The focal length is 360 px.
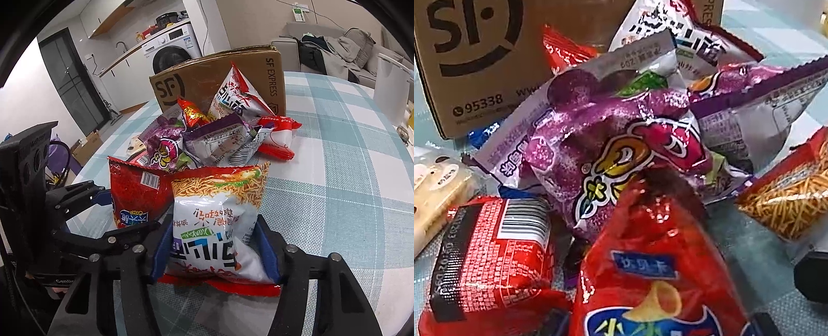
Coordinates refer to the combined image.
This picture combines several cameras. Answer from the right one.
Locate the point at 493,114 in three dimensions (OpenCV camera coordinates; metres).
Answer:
(-0.100, -0.044, 0.267)

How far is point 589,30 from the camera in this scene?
0.256m

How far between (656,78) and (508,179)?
0.087 meters

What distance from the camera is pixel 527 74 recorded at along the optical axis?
258 millimetres

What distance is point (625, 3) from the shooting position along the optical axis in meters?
0.251

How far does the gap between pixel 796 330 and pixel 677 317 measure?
0.102 meters

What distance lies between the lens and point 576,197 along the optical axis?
163mm

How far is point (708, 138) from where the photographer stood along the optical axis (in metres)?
0.174

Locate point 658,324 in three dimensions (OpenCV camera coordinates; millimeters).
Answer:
(10, 41, 87)

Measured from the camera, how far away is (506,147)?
16.9 cm

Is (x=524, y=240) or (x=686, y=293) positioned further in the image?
(x=524, y=240)

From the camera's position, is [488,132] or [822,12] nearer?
[488,132]

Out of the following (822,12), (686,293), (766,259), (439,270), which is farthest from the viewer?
(822,12)

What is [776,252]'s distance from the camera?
18.4 cm

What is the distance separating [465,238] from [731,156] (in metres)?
0.139

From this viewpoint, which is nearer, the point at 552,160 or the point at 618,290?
the point at 618,290

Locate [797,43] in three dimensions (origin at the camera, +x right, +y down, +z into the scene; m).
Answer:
(0.249, -0.192, 0.453)

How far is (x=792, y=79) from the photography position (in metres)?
0.165

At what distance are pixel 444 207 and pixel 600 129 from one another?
11.8 cm

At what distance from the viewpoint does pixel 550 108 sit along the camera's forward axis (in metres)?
0.177

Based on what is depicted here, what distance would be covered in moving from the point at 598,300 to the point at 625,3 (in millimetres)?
226

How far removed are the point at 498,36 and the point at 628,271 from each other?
0.203m

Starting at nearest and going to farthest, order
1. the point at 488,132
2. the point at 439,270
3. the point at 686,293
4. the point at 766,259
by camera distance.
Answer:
the point at 686,293, the point at 439,270, the point at 766,259, the point at 488,132
